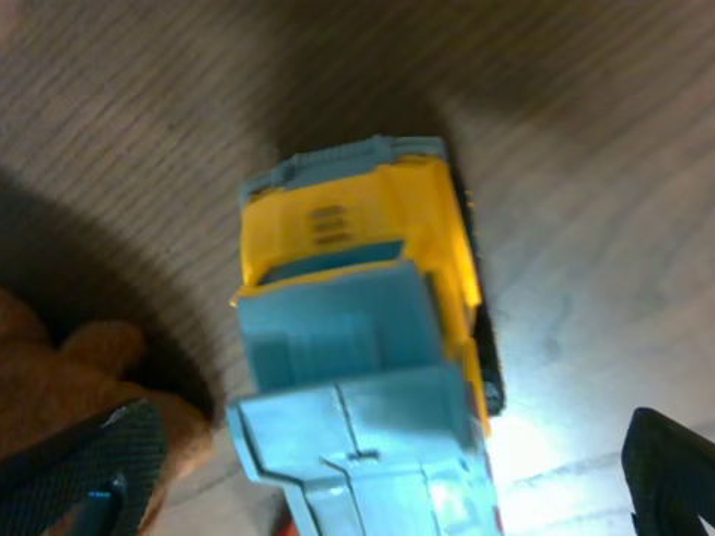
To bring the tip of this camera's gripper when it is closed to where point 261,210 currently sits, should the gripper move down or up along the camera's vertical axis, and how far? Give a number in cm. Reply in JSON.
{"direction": "up", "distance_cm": 4.8}

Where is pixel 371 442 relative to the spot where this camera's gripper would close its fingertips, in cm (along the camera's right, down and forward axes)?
(-0.3, 0.1, 0.2)

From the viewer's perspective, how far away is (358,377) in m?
0.09

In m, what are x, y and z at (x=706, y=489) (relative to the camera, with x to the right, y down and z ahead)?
(0.052, 0.033, 0.068)

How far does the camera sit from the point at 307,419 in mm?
97

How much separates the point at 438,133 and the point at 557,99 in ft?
0.11

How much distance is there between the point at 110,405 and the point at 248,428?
0.07 metres

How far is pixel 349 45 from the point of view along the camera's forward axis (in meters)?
0.14

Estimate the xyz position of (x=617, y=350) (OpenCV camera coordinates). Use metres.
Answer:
(0.086, 0.027, 0.154)

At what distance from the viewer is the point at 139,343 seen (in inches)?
6.85

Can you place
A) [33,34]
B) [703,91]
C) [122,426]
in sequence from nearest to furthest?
1. [122,426]
2. [703,91]
3. [33,34]

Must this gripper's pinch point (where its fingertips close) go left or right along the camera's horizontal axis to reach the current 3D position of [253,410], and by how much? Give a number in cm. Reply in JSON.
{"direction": "left", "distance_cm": 2.6}

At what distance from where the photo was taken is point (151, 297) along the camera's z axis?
175 mm

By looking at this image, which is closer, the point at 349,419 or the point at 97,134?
the point at 349,419

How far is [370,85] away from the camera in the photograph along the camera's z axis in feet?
0.46

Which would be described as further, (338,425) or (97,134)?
(97,134)

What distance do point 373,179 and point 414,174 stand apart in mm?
11

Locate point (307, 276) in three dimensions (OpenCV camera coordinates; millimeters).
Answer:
(-10, 2, 100)

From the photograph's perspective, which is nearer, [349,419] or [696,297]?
[349,419]

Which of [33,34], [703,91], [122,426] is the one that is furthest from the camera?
[33,34]

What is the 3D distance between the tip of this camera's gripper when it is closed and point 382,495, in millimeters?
17

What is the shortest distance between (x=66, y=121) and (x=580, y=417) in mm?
197

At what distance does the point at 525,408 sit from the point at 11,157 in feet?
0.63

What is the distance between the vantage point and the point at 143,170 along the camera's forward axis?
0.16 m

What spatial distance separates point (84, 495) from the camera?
7.6 centimetres

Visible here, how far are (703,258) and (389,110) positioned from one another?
4.15 inches

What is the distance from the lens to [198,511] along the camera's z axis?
0.20m
